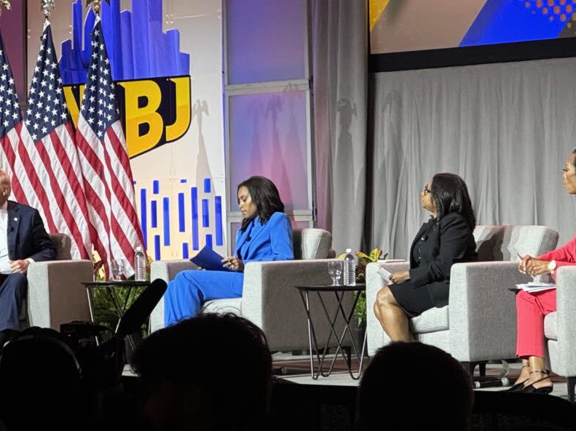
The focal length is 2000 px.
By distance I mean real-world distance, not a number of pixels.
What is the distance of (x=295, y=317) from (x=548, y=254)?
2.06 m

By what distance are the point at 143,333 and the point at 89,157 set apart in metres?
1.79

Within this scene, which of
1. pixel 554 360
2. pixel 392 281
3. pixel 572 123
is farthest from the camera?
pixel 572 123

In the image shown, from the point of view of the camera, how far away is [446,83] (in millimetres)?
13958

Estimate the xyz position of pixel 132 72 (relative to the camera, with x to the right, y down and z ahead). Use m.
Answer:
(-1.23, -1.13, 15.81)

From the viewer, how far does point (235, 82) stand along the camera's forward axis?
15.2 metres

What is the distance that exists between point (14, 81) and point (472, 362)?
763cm

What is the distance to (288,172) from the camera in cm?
1481

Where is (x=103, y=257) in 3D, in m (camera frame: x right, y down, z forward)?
(-1.33, 0.30, 14.43)

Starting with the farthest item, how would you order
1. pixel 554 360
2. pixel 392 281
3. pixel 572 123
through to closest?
pixel 572 123
pixel 392 281
pixel 554 360

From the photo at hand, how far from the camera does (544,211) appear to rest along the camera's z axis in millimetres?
13372

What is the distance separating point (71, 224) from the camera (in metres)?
14.7

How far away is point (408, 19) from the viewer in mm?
14156

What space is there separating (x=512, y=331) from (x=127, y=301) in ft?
13.5

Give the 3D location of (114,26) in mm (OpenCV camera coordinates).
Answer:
(-1376, -1503, 15868)

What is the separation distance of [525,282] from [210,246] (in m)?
5.71

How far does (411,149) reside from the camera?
1414 centimetres

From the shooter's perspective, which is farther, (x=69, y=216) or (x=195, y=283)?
(x=69, y=216)

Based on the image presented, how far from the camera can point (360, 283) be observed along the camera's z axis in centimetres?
1335

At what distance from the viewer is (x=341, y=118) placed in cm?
1422

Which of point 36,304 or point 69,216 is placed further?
point 69,216

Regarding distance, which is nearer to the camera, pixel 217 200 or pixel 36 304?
pixel 36 304

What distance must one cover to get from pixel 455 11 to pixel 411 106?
2.44 feet
